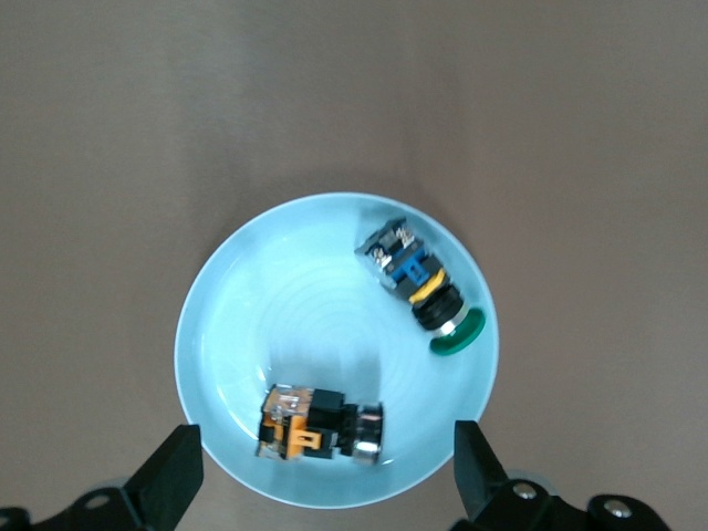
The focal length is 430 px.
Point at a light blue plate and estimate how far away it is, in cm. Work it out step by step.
Pixel: (283, 309)
Edges: (239, 481), (431, 219)
Size in the image = √((431 − 239)² + (481 − 219)²) = 325 px
True size ≈ 18.4 cm
Depth = focal length × true size / size in the image = 430 × 18.4 / 325 = 24.3 cm
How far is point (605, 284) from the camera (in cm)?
28.4
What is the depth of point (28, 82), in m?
0.22
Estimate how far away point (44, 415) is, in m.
0.24
